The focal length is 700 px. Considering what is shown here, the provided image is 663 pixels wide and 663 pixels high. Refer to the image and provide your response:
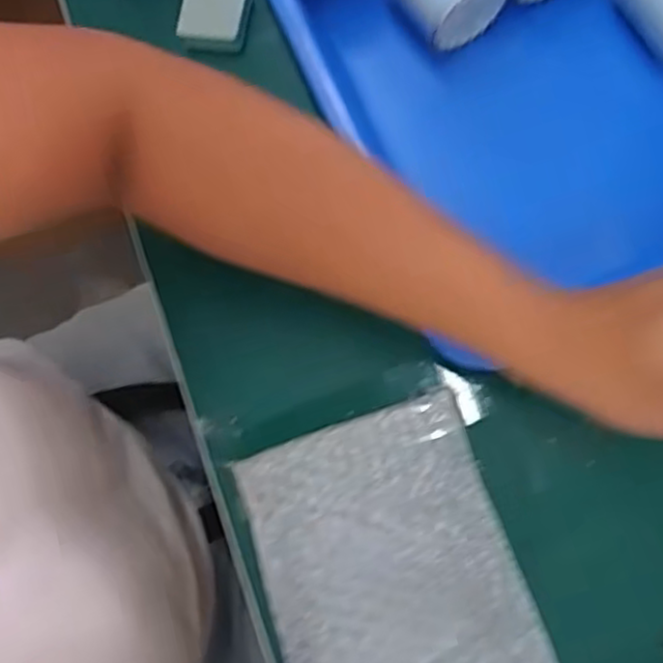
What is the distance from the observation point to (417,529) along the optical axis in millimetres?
371

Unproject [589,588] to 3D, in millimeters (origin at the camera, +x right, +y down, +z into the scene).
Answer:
(133, 131, 354)

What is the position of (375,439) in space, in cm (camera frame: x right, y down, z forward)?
(2.6, 5.8, 38.4)

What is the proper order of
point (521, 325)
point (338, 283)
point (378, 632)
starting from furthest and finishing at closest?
point (378, 632)
point (338, 283)
point (521, 325)

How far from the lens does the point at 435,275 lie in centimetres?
29.8

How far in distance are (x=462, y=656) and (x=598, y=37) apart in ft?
1.17

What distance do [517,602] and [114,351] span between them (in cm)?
34.5

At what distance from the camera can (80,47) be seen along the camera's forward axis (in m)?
0.29

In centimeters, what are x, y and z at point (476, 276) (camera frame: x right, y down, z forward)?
(6.3, -2.4, 29.3)

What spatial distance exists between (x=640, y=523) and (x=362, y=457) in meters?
0.15

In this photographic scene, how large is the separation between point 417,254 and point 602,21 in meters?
0.22

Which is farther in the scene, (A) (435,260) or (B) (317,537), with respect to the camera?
(B) (317,537)

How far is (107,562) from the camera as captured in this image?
35.5cm

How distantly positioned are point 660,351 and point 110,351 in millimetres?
414

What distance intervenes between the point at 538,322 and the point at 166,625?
25.3 centimetres

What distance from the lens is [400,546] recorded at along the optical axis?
14.62 inches

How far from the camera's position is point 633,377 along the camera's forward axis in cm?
26.2

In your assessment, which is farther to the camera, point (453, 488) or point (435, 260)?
point (453, 488)

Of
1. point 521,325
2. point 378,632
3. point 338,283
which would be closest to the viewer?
point 521,325

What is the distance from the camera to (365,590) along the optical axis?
1.217ft

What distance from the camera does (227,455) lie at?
398 mm

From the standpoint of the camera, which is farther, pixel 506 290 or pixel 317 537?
pixel 317 537

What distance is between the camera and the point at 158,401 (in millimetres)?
534
